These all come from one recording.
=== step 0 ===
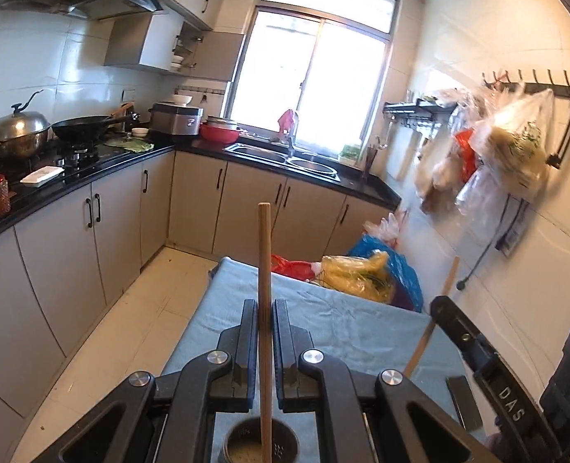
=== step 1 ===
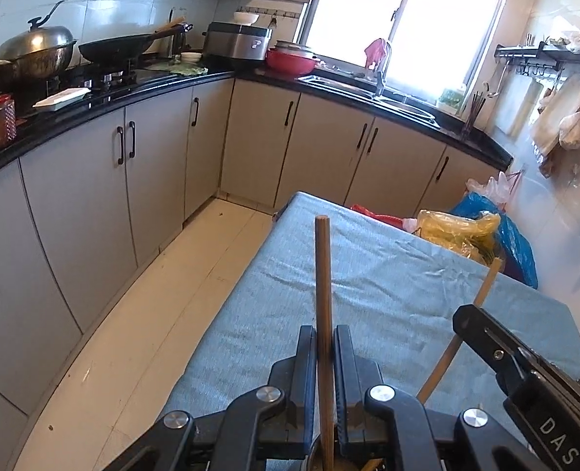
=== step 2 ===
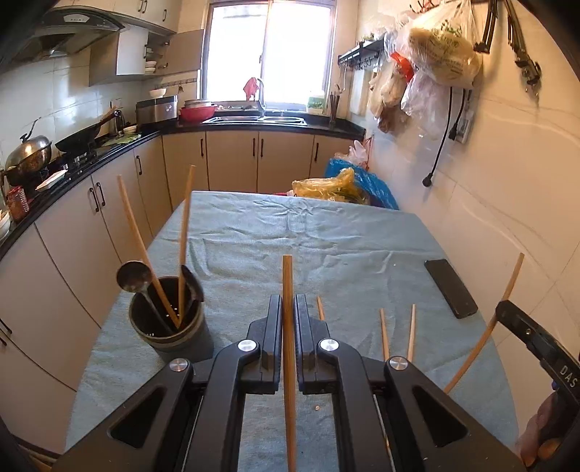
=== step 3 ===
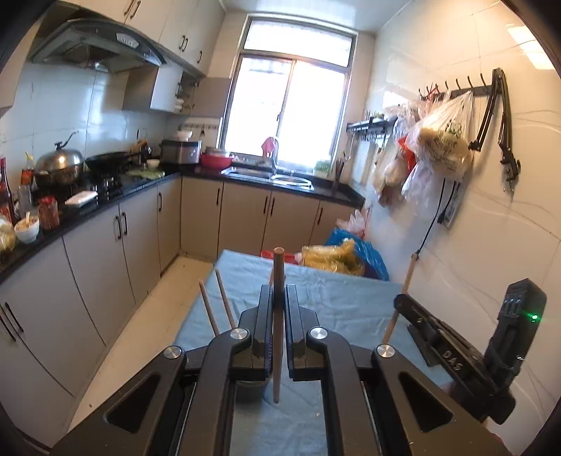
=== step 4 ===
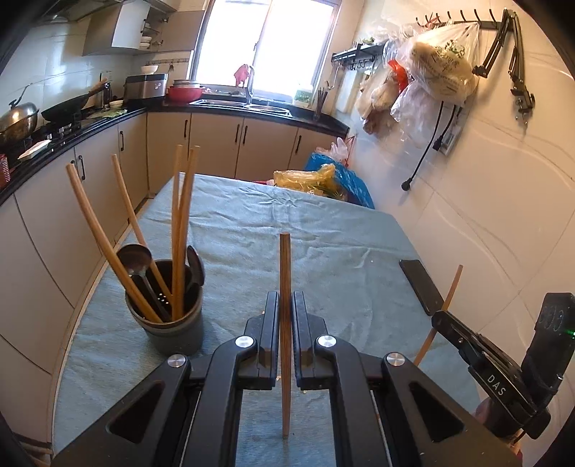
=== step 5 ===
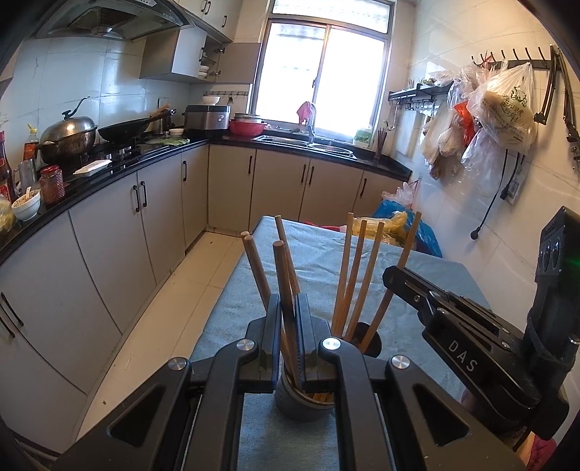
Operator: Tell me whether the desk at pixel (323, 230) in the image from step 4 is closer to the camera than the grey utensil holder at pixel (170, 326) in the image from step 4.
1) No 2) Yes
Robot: 1
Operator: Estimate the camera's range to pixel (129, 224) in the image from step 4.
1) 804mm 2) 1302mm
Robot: 2
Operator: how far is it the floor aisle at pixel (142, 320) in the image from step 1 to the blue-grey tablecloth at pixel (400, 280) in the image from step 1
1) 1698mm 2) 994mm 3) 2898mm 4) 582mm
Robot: 2
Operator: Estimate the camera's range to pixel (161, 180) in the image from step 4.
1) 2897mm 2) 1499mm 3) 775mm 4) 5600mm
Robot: 2
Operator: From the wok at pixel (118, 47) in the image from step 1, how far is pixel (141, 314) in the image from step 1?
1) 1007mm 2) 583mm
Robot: 1
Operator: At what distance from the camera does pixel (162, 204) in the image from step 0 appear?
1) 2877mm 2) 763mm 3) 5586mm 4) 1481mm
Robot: 4
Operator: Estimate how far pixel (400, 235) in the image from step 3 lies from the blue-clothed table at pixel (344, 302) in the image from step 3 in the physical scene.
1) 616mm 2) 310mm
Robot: 1
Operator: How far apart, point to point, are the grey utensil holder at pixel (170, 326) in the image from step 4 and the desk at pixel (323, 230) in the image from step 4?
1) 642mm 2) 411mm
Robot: 2
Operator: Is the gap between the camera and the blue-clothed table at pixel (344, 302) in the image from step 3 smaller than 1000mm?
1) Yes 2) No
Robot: 1
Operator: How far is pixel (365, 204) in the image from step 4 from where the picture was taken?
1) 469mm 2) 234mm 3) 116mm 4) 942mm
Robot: 4
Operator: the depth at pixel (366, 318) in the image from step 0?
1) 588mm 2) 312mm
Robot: 1
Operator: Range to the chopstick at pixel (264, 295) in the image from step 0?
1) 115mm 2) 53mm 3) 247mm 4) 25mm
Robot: 1
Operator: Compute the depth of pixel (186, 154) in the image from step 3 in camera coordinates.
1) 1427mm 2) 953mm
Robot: 1
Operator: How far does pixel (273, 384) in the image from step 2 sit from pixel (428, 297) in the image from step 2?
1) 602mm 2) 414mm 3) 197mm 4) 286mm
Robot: 2
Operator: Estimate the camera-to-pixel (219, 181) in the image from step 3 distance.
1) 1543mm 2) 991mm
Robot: 1
